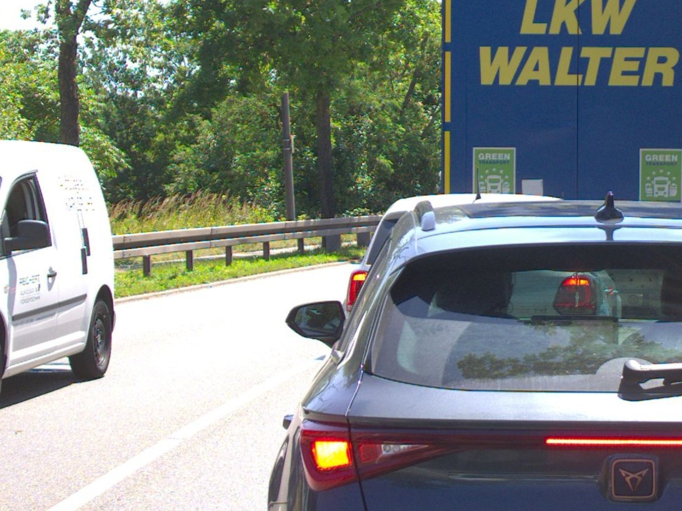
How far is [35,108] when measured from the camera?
43.4 meters

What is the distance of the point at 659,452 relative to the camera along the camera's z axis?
4.45 meters

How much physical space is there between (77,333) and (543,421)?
10737 mm

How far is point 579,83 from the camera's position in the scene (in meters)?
19.3

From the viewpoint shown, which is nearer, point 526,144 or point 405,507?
point 405,507

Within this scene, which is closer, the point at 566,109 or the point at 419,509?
the point at 419,509

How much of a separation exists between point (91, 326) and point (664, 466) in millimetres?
11090

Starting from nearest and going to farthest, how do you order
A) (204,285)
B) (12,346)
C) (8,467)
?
(8,467)
(12,346)
(204,285)

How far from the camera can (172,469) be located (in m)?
11.3

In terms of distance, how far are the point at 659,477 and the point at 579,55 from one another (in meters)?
15.0

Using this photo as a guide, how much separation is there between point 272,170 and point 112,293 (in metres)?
37.6

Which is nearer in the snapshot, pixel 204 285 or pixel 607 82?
pixel 607 82

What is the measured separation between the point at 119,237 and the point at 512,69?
4.93 m

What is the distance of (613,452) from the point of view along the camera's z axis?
4.38 meters

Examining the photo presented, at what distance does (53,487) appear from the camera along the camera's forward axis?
34.4 ft

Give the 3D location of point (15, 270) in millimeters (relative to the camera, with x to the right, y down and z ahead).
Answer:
(-2133, 93, 13805)

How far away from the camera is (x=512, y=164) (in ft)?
63.7

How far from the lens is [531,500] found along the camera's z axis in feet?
14.8

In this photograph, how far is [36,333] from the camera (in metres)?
14.0

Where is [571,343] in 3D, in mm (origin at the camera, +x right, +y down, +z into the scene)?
(532, 203, 4804)

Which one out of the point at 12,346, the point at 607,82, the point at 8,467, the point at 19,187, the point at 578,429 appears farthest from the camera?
the point at 607,82

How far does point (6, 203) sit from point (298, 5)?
2357cm

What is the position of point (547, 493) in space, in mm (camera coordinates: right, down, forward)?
(445, 510, 4501)
